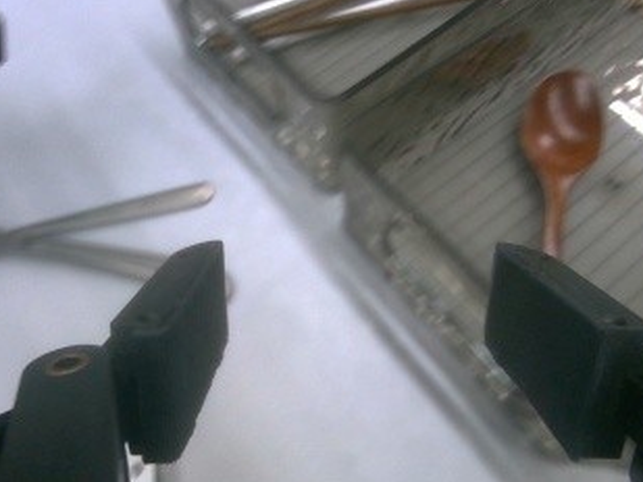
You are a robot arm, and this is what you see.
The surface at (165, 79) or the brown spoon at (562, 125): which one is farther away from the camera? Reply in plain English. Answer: The surface at (165, 79), I'd say.
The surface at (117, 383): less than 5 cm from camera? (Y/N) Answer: N
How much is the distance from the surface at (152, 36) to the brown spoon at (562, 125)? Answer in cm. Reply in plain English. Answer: 25.8 cm
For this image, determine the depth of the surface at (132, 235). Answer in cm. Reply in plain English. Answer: Looks like 24.2 cm.
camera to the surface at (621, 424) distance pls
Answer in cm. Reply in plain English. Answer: The depth is 7.2 cm.
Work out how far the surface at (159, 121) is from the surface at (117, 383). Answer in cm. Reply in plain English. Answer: Best guess: 23.5 cm.
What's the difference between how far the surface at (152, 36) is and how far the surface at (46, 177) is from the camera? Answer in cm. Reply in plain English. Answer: The surface at (152, 36) is 4.2 cm farther back.
